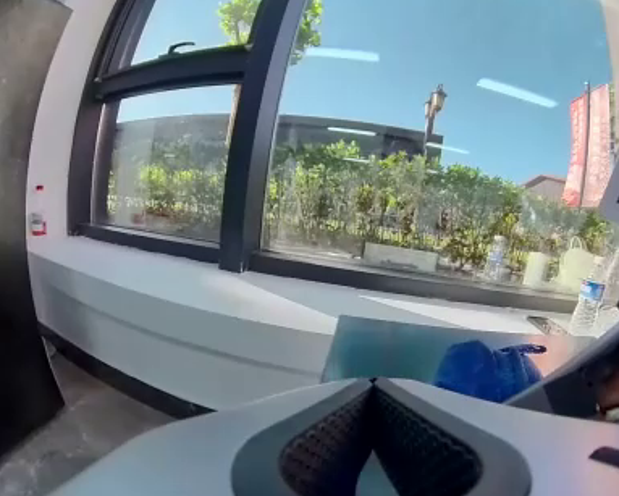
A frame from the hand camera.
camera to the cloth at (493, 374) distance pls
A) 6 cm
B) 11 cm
B
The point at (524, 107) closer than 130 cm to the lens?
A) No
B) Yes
B
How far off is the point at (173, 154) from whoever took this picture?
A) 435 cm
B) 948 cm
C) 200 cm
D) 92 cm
D
